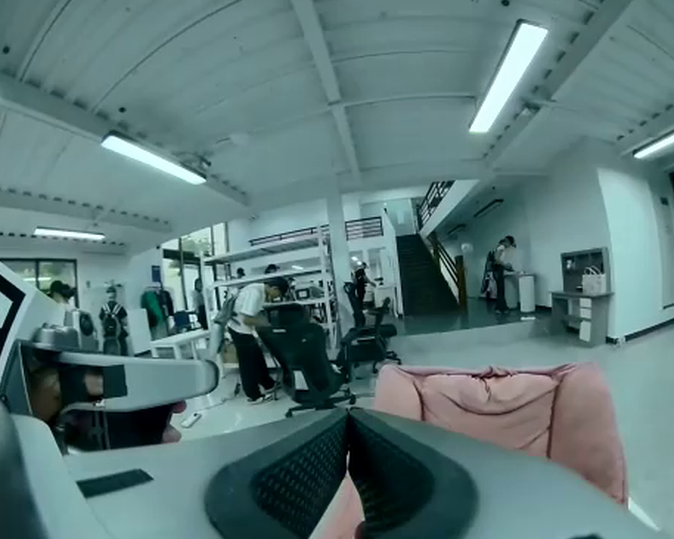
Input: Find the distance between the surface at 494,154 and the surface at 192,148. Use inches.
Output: 148.6
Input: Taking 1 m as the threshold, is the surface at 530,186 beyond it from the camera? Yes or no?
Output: yes
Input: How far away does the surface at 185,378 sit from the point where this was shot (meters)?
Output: 0.119
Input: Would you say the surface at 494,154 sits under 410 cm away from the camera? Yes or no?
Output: yes
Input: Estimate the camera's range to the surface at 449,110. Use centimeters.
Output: 197.6
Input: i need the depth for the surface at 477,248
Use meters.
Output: 4.663
